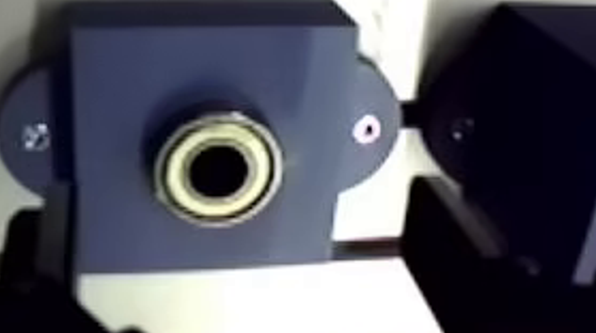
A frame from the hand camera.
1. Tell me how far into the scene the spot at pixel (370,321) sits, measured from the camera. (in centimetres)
About 29.7 cm from the camera.
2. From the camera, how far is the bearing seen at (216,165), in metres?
The depth is 0.220 m.
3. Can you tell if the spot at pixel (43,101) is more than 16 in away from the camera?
Nope.
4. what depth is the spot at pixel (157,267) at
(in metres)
Roughly 0.234 m.
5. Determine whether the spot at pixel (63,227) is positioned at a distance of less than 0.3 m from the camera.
Yep.
